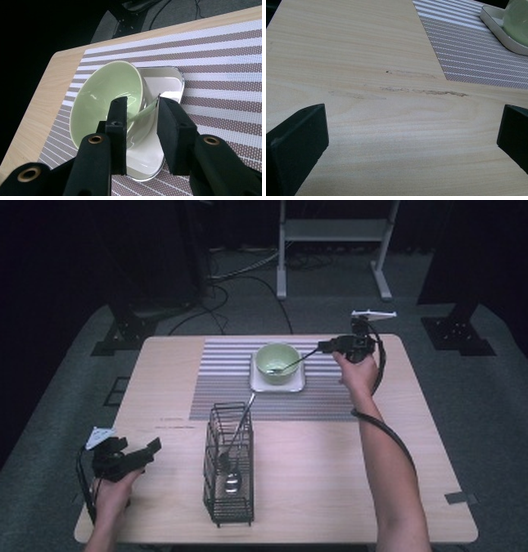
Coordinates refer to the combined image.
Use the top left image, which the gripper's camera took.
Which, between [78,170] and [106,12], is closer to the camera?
[78,170]

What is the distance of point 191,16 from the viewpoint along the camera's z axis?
48.00 inches

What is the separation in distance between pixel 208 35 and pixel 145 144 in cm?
17.3

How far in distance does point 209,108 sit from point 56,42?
127.1 centimetres

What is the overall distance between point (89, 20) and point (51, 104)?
1.241 m

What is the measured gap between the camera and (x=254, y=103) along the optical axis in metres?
0.183

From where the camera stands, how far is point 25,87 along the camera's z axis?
109.0 centimetres

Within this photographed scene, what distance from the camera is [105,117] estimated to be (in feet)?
0.895

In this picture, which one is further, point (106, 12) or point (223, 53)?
point (106, 12)

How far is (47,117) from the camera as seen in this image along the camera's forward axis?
0.435 metres

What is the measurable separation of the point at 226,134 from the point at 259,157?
3.4cm

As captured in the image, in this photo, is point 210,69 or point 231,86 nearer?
point 231,86

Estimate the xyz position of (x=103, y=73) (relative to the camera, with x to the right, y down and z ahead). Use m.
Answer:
(-0.039, -0.036, 0.253)

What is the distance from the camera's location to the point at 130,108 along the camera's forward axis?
260mm

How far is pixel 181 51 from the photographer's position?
0.266 metres

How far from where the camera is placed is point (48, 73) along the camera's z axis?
1.778 feet

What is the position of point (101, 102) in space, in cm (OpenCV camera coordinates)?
(-4.5, 0.7, 27.3)

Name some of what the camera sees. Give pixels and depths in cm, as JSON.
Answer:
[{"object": "bowl", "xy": [103, 90], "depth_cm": 26.7}, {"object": "thin handle", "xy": [147, 109], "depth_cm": 18.8}]
